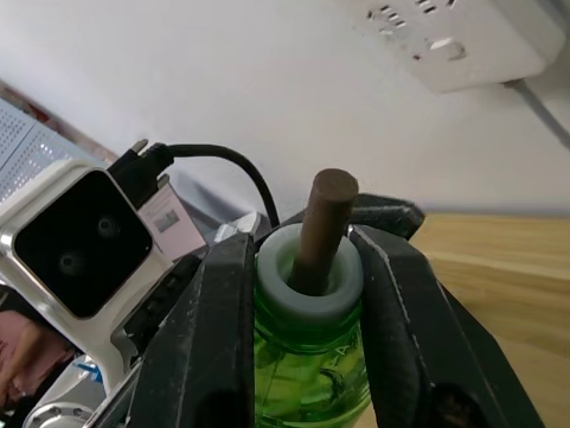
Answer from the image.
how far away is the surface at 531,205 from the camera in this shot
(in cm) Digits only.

43.8

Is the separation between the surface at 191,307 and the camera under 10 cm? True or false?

True

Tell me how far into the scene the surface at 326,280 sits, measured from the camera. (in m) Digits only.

0.088

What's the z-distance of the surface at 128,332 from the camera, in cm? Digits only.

14.7

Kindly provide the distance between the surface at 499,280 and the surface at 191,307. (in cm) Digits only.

40.0

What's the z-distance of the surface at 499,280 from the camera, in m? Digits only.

0.416

